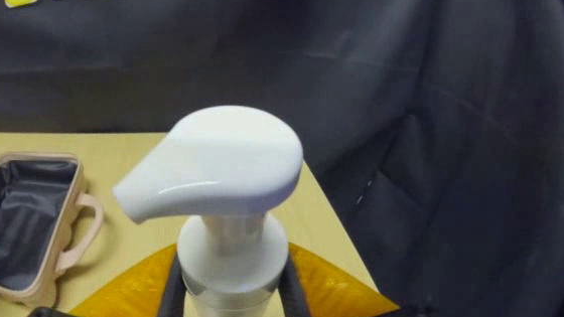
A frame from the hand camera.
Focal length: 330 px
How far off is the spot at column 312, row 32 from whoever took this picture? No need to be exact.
Its depth is about 0.72 meters.
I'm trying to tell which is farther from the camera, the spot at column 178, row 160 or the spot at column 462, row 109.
Probably the spot at column 462, row 109.
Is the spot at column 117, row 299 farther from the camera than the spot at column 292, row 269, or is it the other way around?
The spot at column 292, row 269 is further away.
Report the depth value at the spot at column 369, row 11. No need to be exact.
Looks like 0.73 meters.
